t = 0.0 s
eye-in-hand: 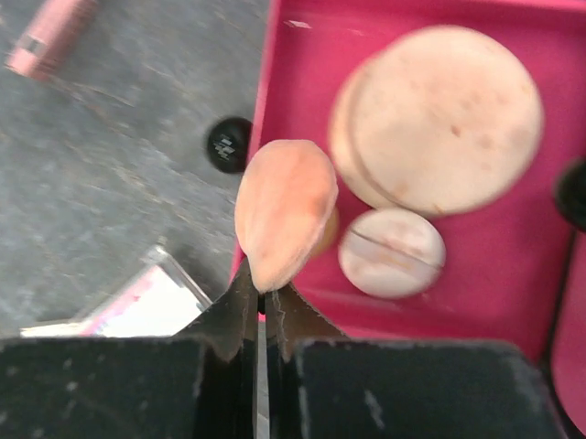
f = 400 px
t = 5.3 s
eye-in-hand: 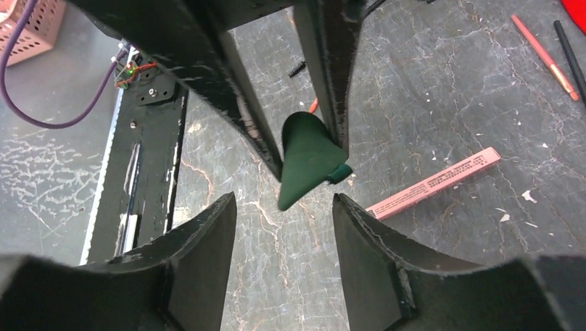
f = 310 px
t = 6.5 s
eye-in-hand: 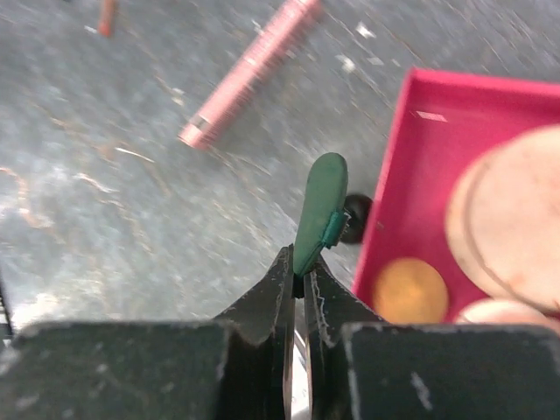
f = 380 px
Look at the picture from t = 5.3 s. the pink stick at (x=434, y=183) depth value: 0.26 m
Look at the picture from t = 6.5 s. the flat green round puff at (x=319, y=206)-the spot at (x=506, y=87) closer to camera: The flat green round puff at (x=319, y=206)
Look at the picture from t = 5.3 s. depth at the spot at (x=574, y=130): 0.26 m
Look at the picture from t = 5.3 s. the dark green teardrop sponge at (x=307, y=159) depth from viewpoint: 0.13 m
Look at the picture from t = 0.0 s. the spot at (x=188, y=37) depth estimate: 0.22 m
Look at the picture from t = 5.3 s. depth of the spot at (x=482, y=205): 0.26 m
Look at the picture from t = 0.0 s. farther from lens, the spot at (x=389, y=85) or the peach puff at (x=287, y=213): The spot at (x=389, y=85)
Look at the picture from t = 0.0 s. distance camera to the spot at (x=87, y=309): 0.24 m
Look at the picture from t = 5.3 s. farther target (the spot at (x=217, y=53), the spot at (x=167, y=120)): The spot at (x=167, y=120)
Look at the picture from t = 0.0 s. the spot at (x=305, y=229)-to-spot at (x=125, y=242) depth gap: 0.13 m
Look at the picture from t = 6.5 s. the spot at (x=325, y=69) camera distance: 0.25 m
